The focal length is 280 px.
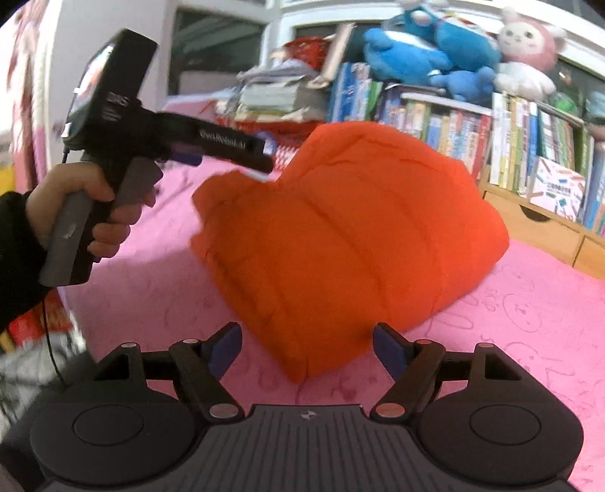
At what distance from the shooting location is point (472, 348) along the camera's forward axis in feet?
0.682

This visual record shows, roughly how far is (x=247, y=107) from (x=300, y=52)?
0.640 feet

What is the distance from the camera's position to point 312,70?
1.803 ft

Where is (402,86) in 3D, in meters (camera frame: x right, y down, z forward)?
(0.200, -0.368, 0.498)

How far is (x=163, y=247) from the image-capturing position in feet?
0.980

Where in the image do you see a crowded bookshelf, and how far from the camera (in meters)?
[472,128], 0.459 meters

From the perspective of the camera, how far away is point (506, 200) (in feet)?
1.444

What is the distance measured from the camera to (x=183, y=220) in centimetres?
36.8

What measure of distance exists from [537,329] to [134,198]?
41.2 cm

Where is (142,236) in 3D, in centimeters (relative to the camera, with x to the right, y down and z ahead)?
(-21.1, -3.0, 31.7)

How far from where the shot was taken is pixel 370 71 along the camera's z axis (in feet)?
1.695

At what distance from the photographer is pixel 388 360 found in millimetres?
108

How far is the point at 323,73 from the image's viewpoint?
0.536m

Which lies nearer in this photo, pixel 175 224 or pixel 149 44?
pixel 149 44

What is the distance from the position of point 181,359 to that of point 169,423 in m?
0.033

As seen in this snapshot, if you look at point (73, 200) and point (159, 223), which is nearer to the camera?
point (73, 200)

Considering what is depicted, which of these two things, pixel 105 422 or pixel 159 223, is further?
pixel 159 223

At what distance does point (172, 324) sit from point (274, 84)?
597 millimetres
